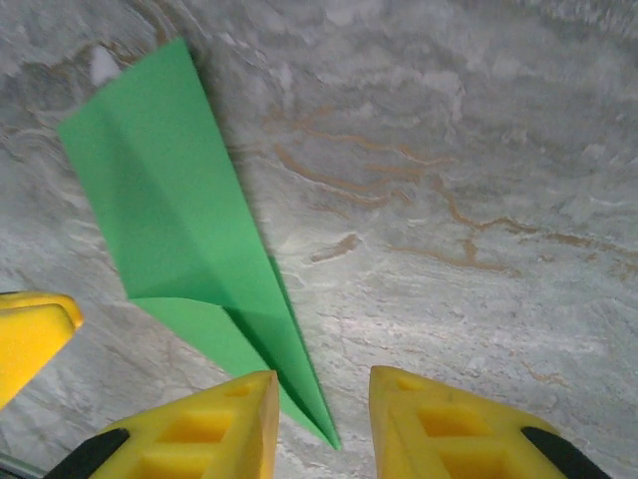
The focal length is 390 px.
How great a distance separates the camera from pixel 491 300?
0.461ft

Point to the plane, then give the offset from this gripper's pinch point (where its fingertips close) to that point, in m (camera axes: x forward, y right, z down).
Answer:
[169,219], offset (0.103, -0.077, -0.046)

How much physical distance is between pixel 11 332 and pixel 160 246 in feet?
0.249

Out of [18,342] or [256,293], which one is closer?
[18,342]

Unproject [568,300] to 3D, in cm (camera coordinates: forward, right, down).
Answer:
(13.0, 8.3, 2.0)

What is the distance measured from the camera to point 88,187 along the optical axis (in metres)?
0.217

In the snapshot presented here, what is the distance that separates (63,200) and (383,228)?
0.198 meters

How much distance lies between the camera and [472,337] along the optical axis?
14.7cm

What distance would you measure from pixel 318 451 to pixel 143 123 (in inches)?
7.23

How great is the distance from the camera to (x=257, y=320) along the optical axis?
187 mm

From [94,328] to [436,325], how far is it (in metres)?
0.219

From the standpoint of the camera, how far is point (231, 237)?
182 millimetres

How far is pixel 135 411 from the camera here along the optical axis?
255 mm

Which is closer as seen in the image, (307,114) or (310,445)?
(307,114)

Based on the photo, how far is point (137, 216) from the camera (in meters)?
0.206

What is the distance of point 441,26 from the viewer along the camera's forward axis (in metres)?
0.126

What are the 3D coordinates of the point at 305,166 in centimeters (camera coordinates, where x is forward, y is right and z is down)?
(15.9, -0.6, -3.0)

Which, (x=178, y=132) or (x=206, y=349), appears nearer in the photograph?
(x=178, y=132)
